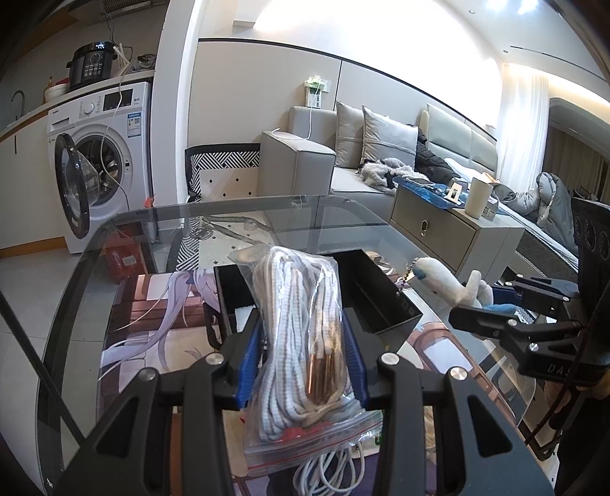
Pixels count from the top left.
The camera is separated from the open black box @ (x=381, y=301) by 25.6 cm.
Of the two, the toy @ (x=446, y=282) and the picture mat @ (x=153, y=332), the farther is the picture mat.
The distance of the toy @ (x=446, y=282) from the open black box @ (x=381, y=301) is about 11.1 cm.
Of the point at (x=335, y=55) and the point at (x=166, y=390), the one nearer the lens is the point at (x=166, y=390).
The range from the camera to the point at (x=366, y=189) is 114.2 cm.
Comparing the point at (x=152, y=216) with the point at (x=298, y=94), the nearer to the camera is the point at (x=152, y=216).
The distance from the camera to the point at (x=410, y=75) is 150.8 cm.
